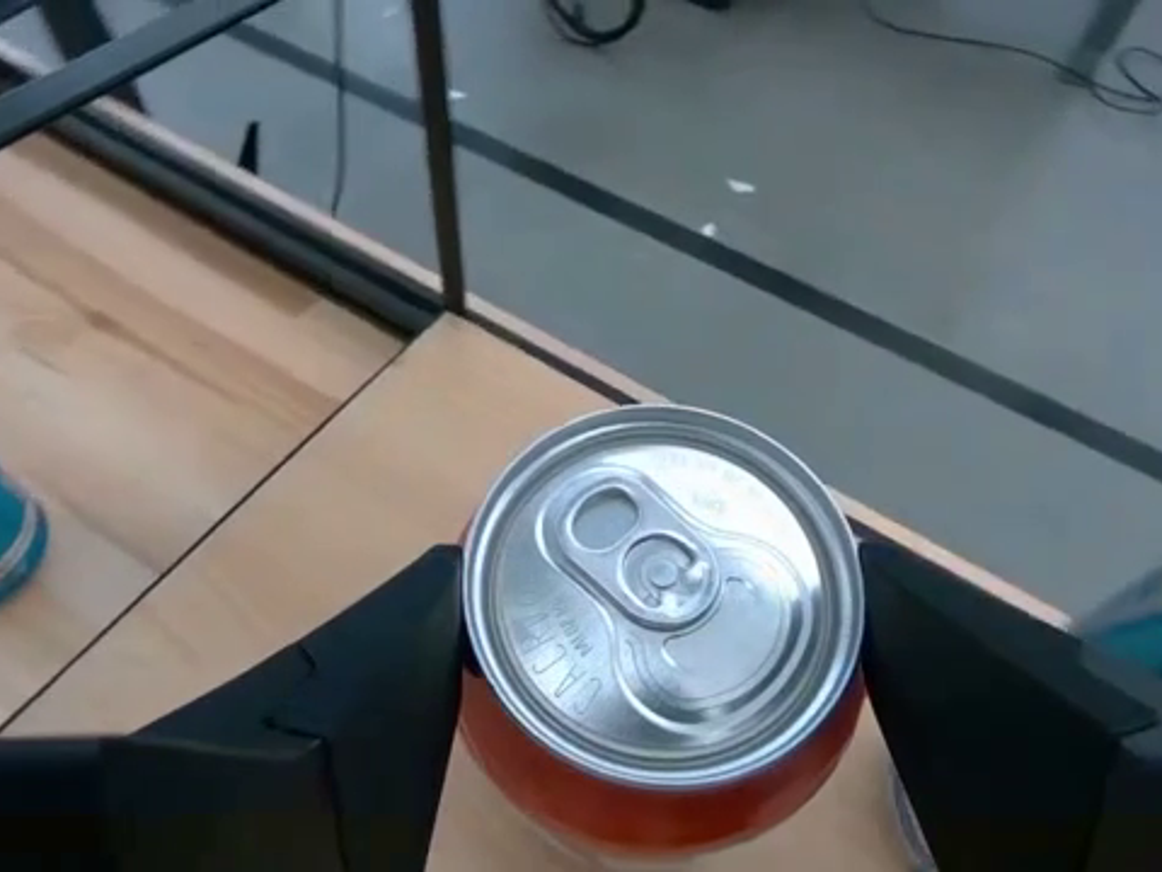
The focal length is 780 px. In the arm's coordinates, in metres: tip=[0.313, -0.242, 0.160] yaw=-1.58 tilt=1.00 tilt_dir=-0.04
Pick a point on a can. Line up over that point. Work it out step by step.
Can: at (664, 606)
Where the gripper would land: (673, 571)
Gap right in the image ≈ -0.001 m
Gap up in the image ≈ -0.006 m
Image right, in the arm's axes = (cos(yaw), sin(yaw)) = (cos(-1.58), sin(-1.58)) = (-0.009, -1.000)
Image up, in the arm's axes = (-sin(yaw), cos(yaw)) = (1.000, -0.009)
Move = gap right × image right + gap up × image up = -0.001 × (-0.009, -1.000) + (-0.006) × (1.000, -0.009) = (-0.006, 0.001) m
Goal = tip + move = (0.313, -0.242) + (-0.006, 0.001) = (0.307, -0.241) m
Length of the move = √((-0.006)² + 0.001²) = 0.006 m
Lined up to begin with (within 0.02 m)? 0.006 < 0.02, so yes
